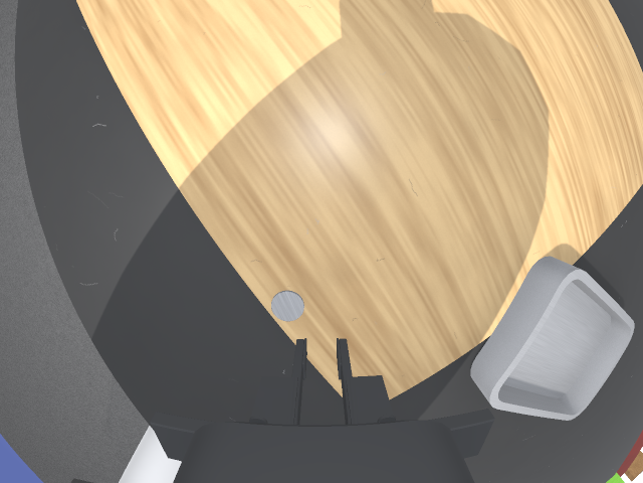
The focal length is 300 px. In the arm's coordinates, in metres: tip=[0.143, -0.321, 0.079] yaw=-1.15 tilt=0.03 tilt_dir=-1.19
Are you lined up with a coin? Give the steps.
Coin: at (287, 306)
Going straight down, the gripper lands at: (319, 311)
Gap right in the image ~ -0.018 m
Gap up in the image ~ 0.005 m
Image right, in the arm's axes = (cos(yaw), sin(yaw)) = (cos(-1.15), sin(-1.15)) = (0.408, -0.913)
Image up, in the arm's axes = (-sin(yaw), cos(yaw)) = (0.913, 0.408)
Move = gap right * image right + gap up * image up = -0.018 * (0.408, -0.913) + 0.005 * (0.913, 0.408) = (-0.003, 0.018) m
Goal = tip + move = (0.143, -0.321) + (-0.003, 0.018) = (0.140, -0.303) m
Length of the move = sqrt((-0.003)**2 + 0.018**2) = 0.018 m
Lined up (within 0.02 m)? 0.018 < 0.02, so yes
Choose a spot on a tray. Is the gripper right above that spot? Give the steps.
Tray: at (558, 349)
Going straight down, the gripper lands at: (319, 311)
Gap right in the image ~ 0.203 m
Gap up in the image ~ -0.055 m
Image right, in the arm's axes = (cos(yaw), sin(yaw)) = (cos(-1.15), sin(-1.15)) = (0.408, -0.913)
Image up, in the arm's axes = (-sin(yaw), cos(yaw)) = (0.913, 0.408)
Move = gap right * image right + gap up * image up = 0.203 * (0.408, -0.913) + (-0.055) * (0.913, 0.408) = (0.033, -0.208) m
Goal = tip + move = (0.143, -0.321) + (0.033, -0.208) = (0.176, -0.529) m
Length of the move = sqrt(0.033**2 + (-0.208)**2) = 0.211 m
Lined up (within 0.02 m)? 0.211 >= 0.02, so no
